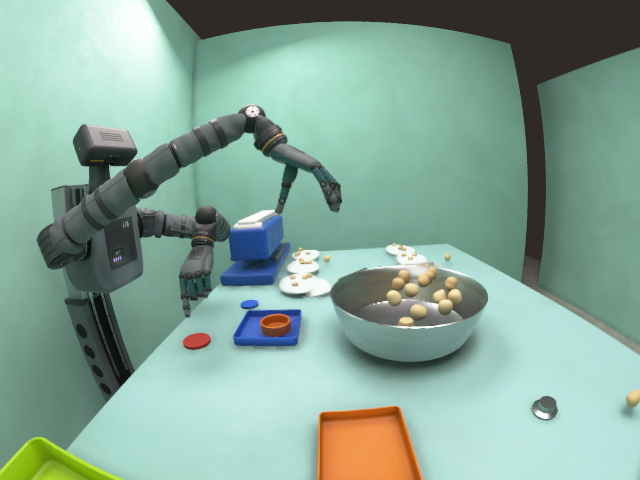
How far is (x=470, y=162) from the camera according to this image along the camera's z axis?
72.88 inches

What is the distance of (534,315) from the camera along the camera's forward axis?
611mm

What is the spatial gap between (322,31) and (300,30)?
0.166 metres

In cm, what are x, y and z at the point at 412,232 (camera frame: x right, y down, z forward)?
(67.8, -5.5, 196.2)

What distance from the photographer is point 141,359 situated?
3.666 feet

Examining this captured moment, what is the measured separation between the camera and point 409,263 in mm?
1076

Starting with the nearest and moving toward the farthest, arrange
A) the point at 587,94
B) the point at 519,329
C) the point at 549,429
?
the point at 549,429 → the point at 519,329 → the point at 587,94

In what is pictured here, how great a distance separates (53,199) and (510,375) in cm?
121.5

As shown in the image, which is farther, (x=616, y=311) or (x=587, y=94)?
(x=587, y=94)

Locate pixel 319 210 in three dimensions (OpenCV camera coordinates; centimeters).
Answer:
(-0.4, -20.6, 194.0)

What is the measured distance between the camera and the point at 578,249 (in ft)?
5.851

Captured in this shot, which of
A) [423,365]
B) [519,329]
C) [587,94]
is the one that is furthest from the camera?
[587,94]

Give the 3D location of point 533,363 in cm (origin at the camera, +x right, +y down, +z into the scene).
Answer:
(45.3, 26.2, 42.7)

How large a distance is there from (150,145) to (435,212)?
76.62 inches

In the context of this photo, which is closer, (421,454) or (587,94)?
(421,454)

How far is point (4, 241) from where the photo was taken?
1.458 feet

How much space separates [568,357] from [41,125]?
1.667 meters

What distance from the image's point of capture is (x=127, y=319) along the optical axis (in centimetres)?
106.9

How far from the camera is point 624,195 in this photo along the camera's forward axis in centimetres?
119.2

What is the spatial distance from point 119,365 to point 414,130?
6.996 ft

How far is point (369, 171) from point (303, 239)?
0.671 metres

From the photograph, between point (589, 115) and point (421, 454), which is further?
point (589, 115)

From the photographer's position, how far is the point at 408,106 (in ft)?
5.850
